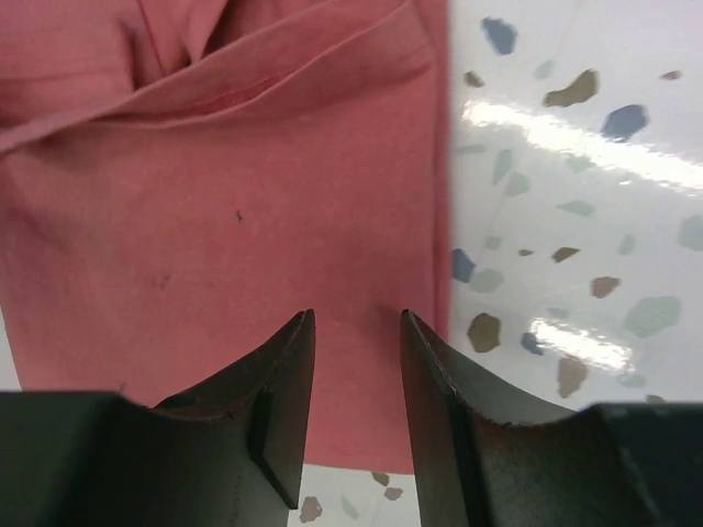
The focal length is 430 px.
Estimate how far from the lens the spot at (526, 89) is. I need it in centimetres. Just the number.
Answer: 16.5
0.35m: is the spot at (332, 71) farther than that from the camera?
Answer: No
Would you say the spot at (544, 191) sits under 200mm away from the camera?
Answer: Yes
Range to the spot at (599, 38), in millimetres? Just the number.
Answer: 154
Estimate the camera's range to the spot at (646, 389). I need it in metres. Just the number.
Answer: 0.180
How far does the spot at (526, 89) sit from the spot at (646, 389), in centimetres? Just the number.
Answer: 13.3
